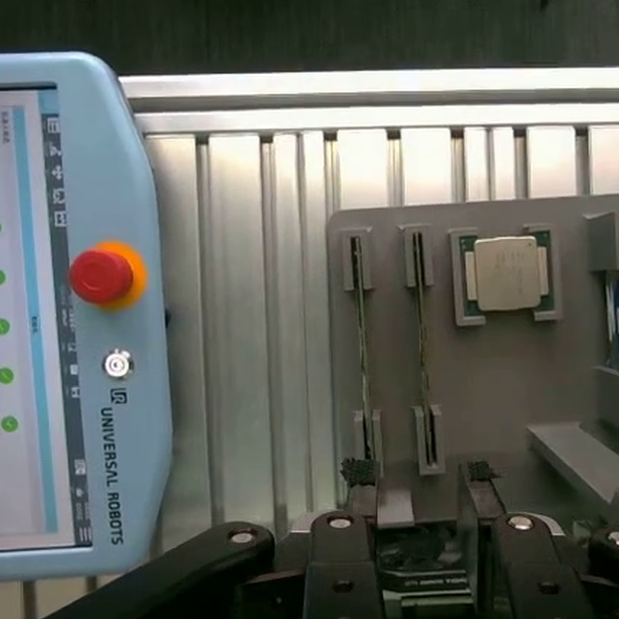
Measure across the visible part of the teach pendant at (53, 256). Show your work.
Physical size ≈ 29.4 cm
Endpoints: (53, 54), (53, 577)
Size in pixels = 577 - 54 = 523 px
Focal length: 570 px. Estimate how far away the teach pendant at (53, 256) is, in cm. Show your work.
Depth = focal length × physical size / size in pixels = 570 × 29.4 / 523 = 32.0 cm
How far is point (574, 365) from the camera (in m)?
0.356
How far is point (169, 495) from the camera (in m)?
0.357
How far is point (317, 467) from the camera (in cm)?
36.0
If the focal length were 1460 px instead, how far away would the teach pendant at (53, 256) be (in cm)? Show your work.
Depth = focal length × physical size / size in pixels = 1460 × 29.4 / 523 = 82.1 cm
